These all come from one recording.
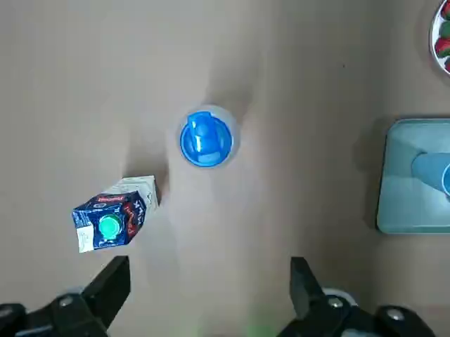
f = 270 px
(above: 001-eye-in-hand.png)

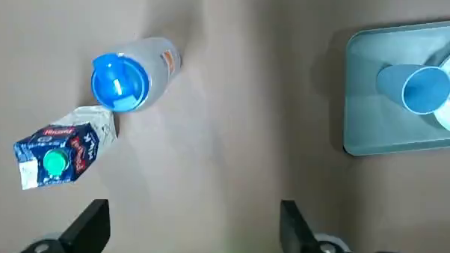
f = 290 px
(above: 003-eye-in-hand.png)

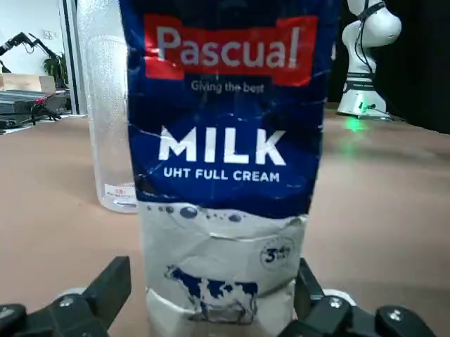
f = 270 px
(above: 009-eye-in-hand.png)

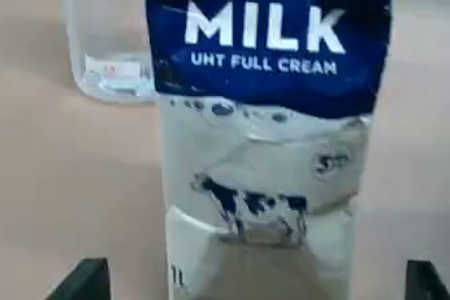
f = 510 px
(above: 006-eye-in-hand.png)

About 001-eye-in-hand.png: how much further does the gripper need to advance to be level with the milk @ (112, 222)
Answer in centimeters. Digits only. 23.7
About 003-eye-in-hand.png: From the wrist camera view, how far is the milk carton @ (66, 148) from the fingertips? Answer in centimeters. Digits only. 31.9
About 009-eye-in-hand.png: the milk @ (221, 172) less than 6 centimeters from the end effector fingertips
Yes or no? no
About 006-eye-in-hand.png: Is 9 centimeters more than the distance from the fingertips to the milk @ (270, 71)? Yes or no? yes
